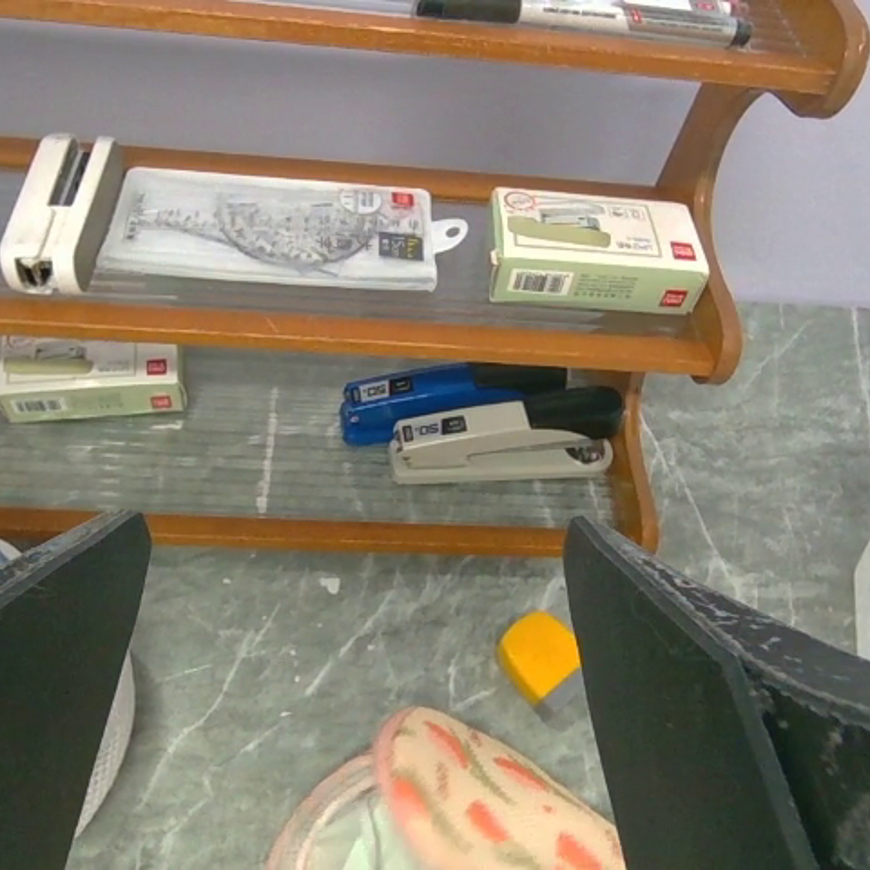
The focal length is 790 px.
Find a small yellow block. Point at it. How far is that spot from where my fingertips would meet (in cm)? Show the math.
Where the fingertips would meet: pixel (353, 532), depth ≈ 14.9 cm
Small yellow block: pixel (539, 651), depth ≈ 44.9 cm
Forward = object depth - fingertip depth = 44.9 - 14.9 = 30.0 cm
Right of the fingertips ≈ 9.4 cm
Down from the fingertips ≈ 10.4 cm
Total distance = √(forward² + right² + down²) = √(30.0² + 9.4² + 10.4²) = 33.1 cm
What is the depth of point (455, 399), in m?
0.501
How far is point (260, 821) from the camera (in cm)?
40.3
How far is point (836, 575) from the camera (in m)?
0.521
